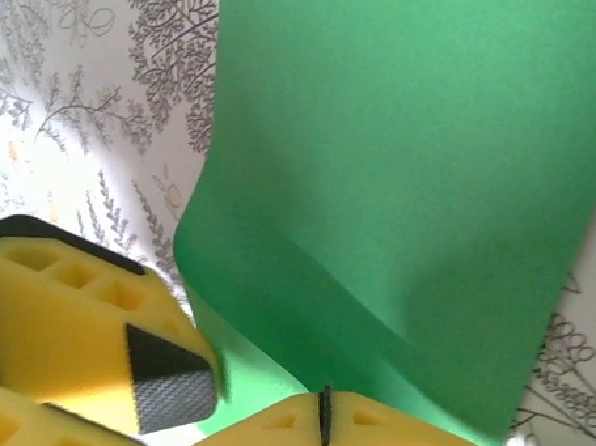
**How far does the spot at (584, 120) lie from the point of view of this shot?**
The depth is 2.8 in.

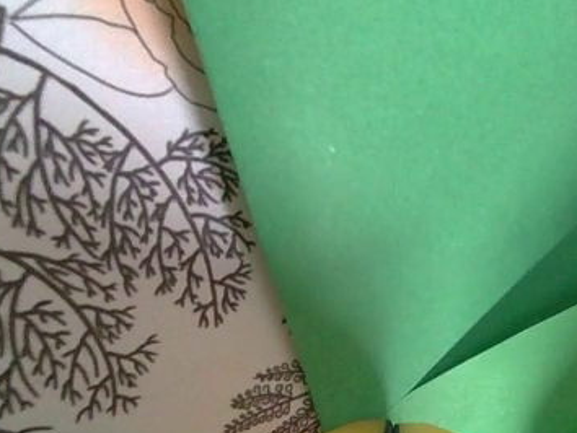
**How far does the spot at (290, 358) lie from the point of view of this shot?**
The depth is 3.3 in.

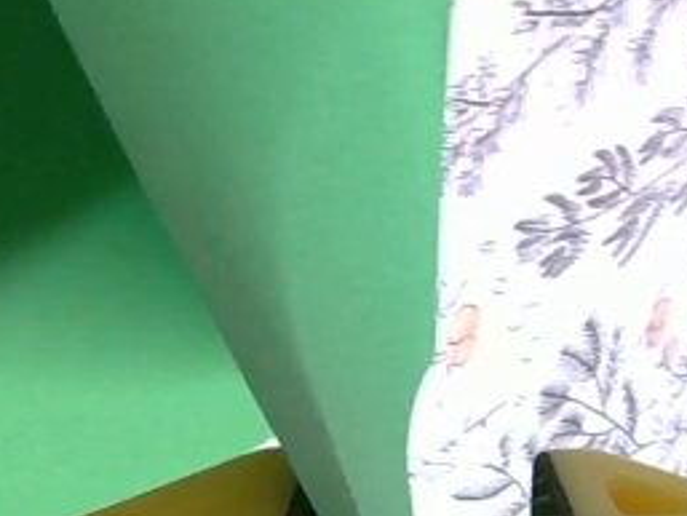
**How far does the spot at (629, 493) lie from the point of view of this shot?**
The depth is 3.2 in.

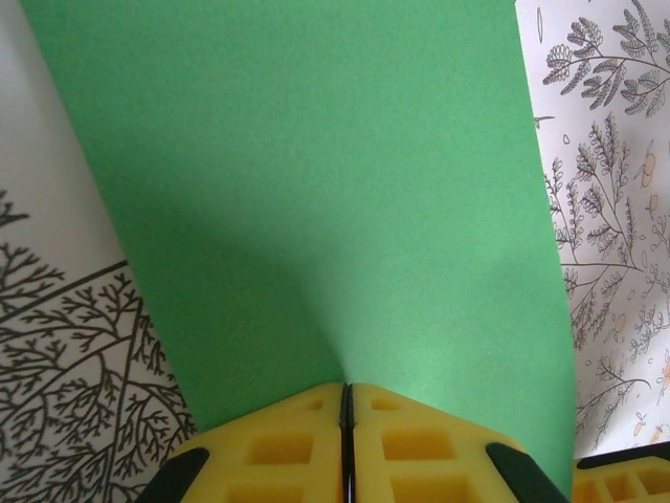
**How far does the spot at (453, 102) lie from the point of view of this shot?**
The depth is 3.7 in.

